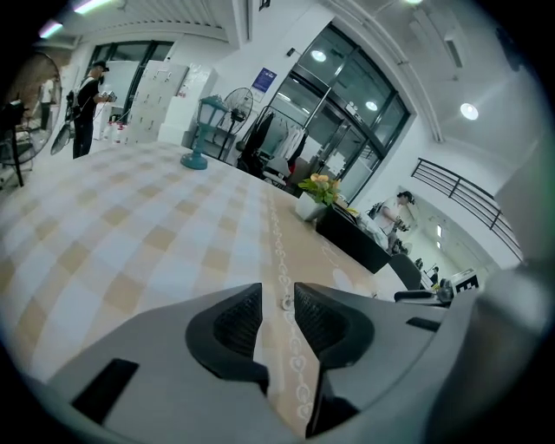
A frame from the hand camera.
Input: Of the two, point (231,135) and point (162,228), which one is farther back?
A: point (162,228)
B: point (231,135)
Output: B
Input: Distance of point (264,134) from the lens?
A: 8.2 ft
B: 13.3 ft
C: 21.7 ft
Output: A
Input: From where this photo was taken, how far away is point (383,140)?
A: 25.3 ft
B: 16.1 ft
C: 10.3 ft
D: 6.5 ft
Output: C
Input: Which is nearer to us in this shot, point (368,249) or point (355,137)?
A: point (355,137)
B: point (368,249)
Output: B
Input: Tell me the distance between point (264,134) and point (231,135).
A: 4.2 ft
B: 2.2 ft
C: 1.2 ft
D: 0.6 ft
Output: B
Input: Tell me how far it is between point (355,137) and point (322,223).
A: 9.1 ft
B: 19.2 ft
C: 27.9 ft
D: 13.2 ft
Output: D
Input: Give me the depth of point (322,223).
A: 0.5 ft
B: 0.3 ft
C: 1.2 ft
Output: C
